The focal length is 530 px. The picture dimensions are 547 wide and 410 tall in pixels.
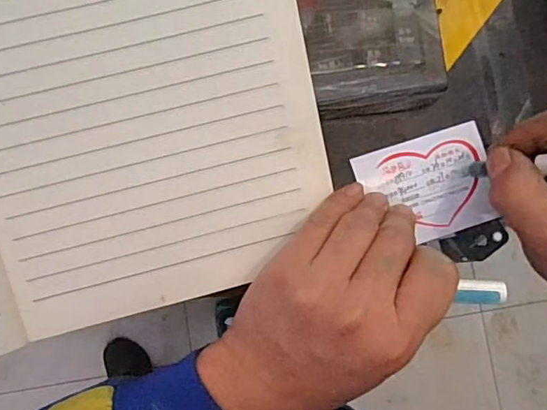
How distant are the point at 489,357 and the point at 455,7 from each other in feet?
4.622

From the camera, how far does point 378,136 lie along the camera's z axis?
0.308 m

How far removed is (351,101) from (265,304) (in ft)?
0.401

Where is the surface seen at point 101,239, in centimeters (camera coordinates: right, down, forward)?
(-9.1, 1.8, 27.4)

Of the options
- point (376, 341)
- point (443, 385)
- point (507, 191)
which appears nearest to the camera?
point (376, 341)

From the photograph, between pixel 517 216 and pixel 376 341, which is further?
pixel 517 216

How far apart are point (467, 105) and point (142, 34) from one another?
18.7cm

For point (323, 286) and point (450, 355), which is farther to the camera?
point (450, 355)

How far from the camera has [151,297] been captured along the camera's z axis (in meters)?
0.278

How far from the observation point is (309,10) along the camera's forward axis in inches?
11.12

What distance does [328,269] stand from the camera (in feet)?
0.780

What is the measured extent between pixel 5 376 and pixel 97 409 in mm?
1287

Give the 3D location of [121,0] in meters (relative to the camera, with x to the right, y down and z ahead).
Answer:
(-0.073, -0.098, 0.254)

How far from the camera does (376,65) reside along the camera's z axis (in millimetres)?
289

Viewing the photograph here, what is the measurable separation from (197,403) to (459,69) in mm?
240

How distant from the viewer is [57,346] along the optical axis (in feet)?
4.455

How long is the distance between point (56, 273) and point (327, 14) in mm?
198

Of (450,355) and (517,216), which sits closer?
(517,216)

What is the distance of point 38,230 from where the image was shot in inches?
10.41

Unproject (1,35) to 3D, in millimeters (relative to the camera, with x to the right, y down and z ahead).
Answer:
(-128, -80, 246)

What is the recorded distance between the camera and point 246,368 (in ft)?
0.830

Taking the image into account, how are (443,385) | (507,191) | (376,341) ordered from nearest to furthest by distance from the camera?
(376,341), (507,191), (443,385)

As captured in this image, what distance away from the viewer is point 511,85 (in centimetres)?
32.3
